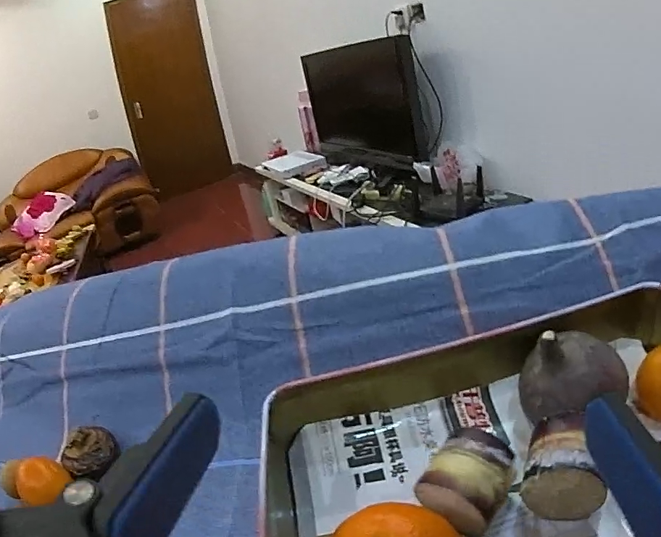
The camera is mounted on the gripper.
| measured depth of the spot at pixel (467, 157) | 139.8 cm. |
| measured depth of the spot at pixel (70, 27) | 316.3 cm. |
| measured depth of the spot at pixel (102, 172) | 315.9 cm. |
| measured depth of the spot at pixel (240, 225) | 307.7 cm. |
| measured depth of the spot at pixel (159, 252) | 295.0 cm. |
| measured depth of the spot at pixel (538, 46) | 101.0 cm. |
